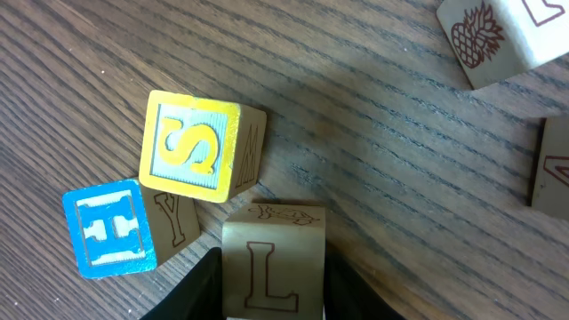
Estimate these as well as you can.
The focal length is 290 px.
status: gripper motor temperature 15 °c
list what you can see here letter blocks, gripper fingers, wood-grain surface
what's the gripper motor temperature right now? 15 °c
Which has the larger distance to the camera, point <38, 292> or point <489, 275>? point <38, 292>
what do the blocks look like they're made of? they look like they're made of wood.
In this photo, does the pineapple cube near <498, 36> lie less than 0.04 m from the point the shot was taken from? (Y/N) N
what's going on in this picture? a dark gripper is at a wooden letter block marked l, with several other blocks scattered around on a grey-brown wood-grain surface.
